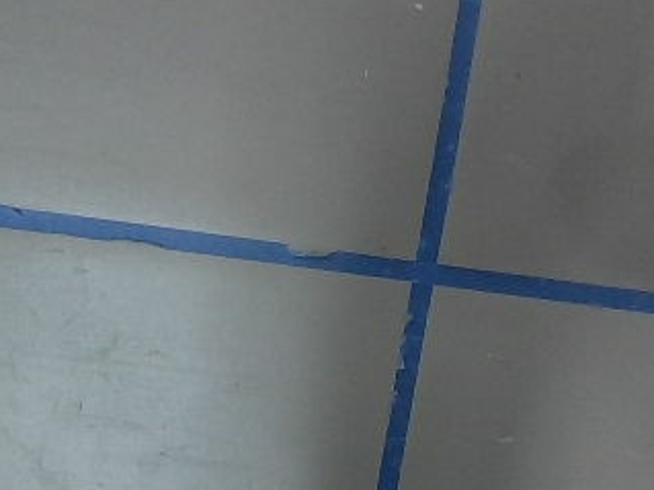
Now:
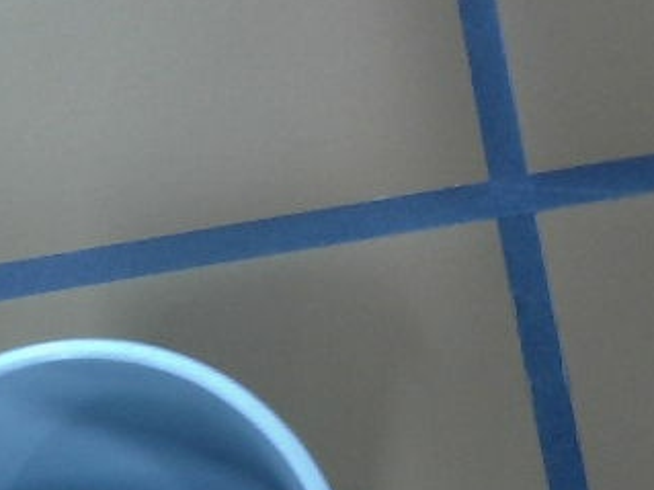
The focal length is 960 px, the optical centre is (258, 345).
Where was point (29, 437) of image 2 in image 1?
out of view
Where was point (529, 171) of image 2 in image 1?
out of view
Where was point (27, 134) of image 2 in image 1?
out of view
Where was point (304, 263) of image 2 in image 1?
out of view
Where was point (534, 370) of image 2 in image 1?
out of view
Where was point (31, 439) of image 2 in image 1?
out of view
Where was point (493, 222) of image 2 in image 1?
out of view
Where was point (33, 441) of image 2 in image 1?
out of view
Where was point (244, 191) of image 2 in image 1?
out of view
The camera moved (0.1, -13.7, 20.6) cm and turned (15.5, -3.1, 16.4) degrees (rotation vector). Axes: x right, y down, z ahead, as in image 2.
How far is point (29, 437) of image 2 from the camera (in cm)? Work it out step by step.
Same point in image 1: out of view, so can't triangulate
Depth by eye ≈ 18.3 cm
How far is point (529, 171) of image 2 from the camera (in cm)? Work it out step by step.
Same point in image 1: out of view, so can't triangulate
Depth by eye ≈ 24.8 cm
